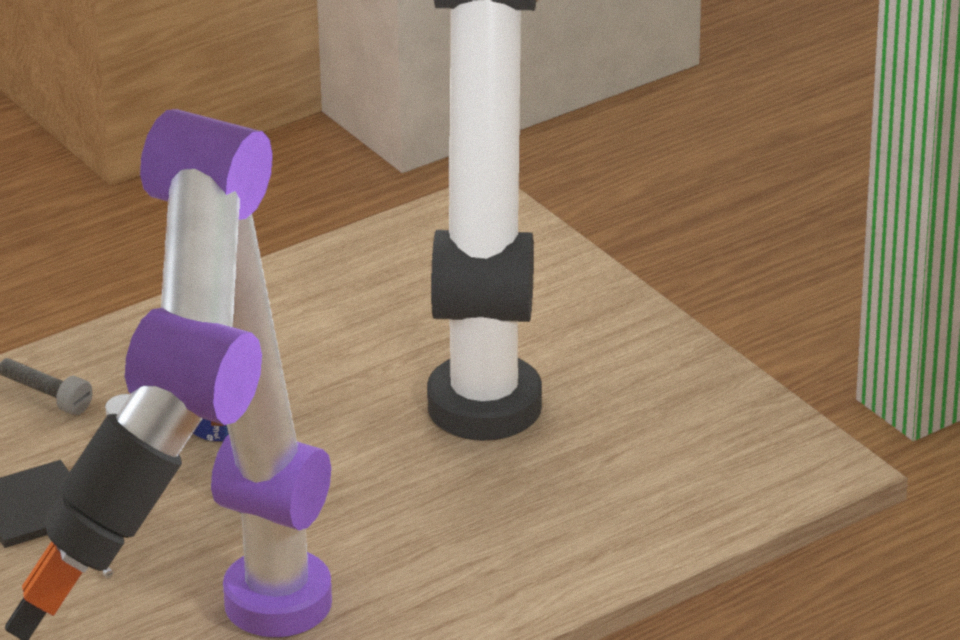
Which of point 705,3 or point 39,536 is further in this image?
point 705,3

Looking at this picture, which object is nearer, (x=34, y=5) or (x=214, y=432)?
(x=214, y=432)

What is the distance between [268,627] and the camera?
3.333 meters

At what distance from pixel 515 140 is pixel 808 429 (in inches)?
16.91

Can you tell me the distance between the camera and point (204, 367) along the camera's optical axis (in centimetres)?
286.3

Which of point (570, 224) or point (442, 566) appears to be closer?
point (442, 566)

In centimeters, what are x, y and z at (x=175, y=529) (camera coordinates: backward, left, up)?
(-348.4, 29.8, -20.5)

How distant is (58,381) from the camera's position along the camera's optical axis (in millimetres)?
3650

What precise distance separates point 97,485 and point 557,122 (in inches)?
101.41

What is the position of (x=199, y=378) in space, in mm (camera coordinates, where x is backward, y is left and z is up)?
(-2864, 226, -47)

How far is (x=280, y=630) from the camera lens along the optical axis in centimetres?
333.5

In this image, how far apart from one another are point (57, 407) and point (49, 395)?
15mm

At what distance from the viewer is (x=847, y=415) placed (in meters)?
4.747

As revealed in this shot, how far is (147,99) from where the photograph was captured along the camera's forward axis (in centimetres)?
520.8

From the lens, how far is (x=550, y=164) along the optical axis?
5286mm

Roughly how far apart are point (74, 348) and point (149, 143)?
77.5 cm

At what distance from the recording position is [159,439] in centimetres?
288.7
